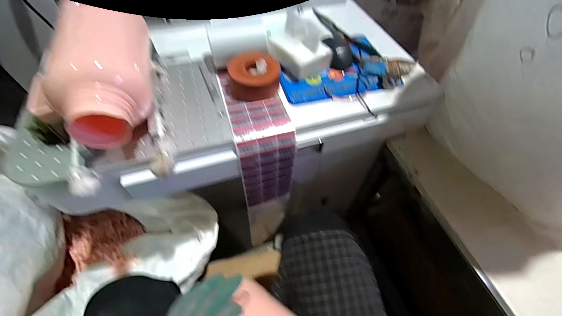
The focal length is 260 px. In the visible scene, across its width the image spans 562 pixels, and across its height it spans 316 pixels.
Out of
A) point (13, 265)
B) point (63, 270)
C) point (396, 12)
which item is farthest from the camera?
point (396, 12)

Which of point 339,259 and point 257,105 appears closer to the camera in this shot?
point 339,259

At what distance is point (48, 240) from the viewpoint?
673 mm

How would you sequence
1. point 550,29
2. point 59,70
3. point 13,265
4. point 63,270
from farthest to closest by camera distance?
point 63,270 > point 13,265 > point 59,70 > point 550,29

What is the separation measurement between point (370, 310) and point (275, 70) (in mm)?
436

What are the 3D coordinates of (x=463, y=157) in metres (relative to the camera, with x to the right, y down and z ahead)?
(0.364, -0.002, 0.504)

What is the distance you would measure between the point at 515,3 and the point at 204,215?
2.319ft

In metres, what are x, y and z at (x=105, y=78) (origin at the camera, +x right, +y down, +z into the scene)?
(-0.244, -0.111, 0.362)

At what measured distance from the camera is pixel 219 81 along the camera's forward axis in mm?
533

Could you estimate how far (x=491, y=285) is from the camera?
1.389ft

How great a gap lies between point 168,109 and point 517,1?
54.4cm

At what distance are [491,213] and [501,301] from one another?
16.3 cm

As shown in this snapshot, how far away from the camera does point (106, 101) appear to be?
0.35 m

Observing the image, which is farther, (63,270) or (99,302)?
(63,270)

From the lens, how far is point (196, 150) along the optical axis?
1.413 ft

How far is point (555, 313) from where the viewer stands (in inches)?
16.05

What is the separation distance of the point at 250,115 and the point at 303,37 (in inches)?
7.90

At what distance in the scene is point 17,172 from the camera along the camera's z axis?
387mm

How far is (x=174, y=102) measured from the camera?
485 mm

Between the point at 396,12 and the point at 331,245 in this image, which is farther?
the point at 396,12

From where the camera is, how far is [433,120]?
1.879 ft

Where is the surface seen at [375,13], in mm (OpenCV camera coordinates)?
(414, -633, 1115)
